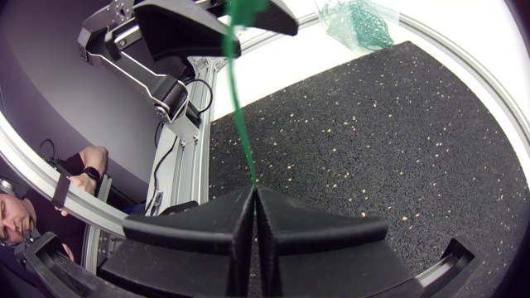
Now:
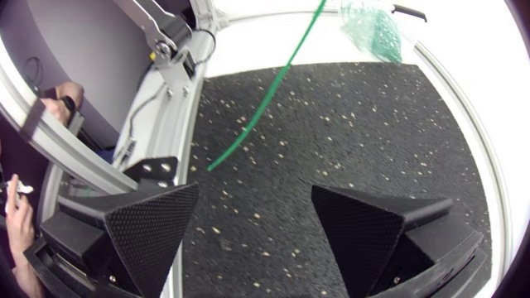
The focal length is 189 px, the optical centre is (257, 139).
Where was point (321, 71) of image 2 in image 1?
[316, 84]
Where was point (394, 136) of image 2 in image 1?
[401, 126]
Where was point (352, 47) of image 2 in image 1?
[342, 48]
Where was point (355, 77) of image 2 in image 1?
[350, 78]
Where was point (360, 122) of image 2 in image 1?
[363, 123]
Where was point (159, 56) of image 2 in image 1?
[160, 116]
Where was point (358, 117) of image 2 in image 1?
[359, 118]
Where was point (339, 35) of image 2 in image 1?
[327, 40]
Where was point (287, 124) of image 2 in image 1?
[291, 147]
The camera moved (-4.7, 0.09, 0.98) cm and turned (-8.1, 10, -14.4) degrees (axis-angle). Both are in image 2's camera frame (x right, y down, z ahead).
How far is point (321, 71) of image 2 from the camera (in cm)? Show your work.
Match in image 1: (316, 84)
Lens distortion: too large to triangulate
Depth by eye ≈ 37.5 cm
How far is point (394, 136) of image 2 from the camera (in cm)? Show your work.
Match in image 1: (401, 126)
Lens distortion: too large to triangulate
Depth by eye ≈ 26.3 cm
